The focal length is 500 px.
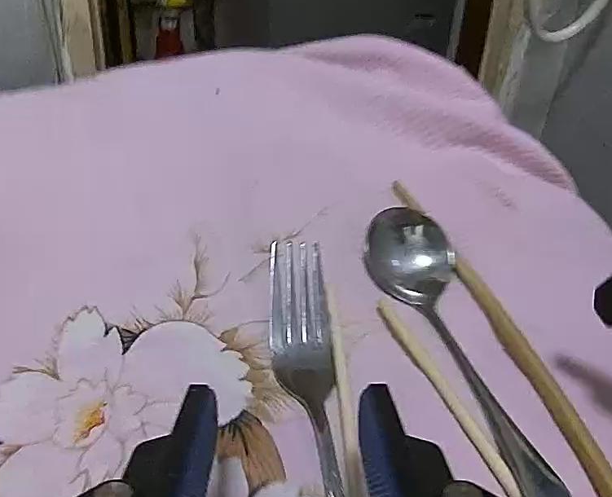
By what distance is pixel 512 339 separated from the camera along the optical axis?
0.634 ft

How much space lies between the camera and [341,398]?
175 mm

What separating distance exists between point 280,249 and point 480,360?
10.1 centimetres

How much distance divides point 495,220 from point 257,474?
0.591 ft

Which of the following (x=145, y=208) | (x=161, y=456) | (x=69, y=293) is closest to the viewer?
(x=161, y=456)

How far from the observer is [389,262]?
0.22 metres

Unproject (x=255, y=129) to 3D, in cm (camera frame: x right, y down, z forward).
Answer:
(-3.1, -7.3, 30.2)

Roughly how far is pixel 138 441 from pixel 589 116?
915 millimetres

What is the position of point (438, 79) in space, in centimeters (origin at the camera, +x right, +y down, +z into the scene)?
(10.0, -12.8, 35.3)

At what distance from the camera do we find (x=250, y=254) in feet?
0.74

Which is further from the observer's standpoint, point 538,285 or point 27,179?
point 27,179

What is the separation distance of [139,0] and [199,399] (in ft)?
6.17

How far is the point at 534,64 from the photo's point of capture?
823 millimetres

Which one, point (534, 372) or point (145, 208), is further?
point (145, 208)

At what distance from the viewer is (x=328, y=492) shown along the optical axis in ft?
0.48

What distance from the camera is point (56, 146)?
10.96 inches

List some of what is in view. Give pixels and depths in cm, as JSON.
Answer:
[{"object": "spoon", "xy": [411, 261], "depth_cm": 21.6}, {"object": "pink flowered cloth", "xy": [117, 180], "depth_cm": 25.7}, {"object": "fork", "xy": [301, 310], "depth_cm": 20.4}]

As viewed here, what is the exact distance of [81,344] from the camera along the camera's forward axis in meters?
0.18
